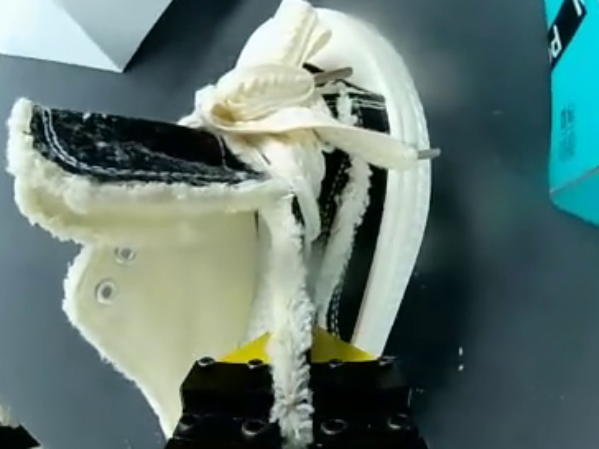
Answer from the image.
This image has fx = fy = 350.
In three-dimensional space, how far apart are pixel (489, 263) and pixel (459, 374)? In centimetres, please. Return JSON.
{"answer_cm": 7.8}
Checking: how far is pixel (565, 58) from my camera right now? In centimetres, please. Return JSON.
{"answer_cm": 20.0}
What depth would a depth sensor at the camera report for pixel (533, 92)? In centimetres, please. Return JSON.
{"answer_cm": 22.9}
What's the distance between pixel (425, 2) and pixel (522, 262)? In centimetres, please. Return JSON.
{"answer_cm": 24.1}
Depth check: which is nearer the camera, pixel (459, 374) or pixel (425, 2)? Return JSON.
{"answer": "pixel (459, 374)"}
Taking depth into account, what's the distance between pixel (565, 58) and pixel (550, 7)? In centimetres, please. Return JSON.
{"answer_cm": 9.0}
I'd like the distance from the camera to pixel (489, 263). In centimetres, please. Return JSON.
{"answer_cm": 21.1}
